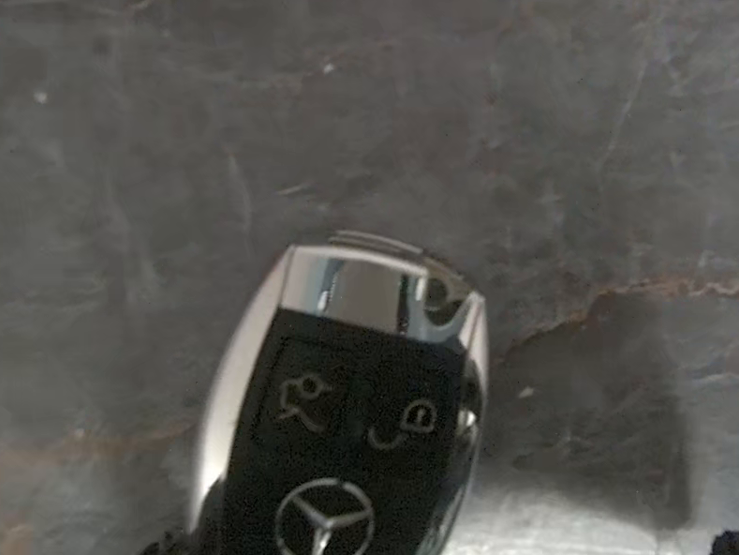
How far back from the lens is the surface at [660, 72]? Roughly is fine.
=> Approx. 3 inches
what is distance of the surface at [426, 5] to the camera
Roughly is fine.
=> Approx. 3 inches
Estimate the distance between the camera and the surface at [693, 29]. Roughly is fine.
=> Approx. 3 inches
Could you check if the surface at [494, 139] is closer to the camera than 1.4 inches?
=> No
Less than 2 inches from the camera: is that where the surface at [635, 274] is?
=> No
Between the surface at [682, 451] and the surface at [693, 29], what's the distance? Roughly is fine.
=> Approx. 2 inches
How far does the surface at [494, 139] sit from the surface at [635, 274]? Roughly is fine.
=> Approx. 1 inch
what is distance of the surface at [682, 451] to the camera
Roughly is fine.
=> Approx. 4 inches
